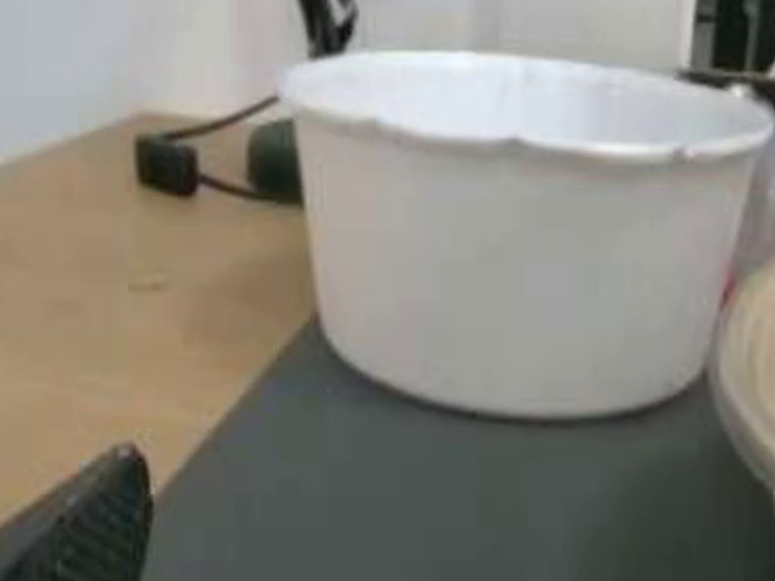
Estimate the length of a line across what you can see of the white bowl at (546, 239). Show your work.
Real size ≈ 18.2 cm
Edges: (308, 216), (730, 258)
Apparent size = √((730 - 308)² + (258 - 216)²) = 424 px
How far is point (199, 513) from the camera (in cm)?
34.8
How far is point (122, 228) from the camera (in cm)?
63.1
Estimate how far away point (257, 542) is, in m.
0.34
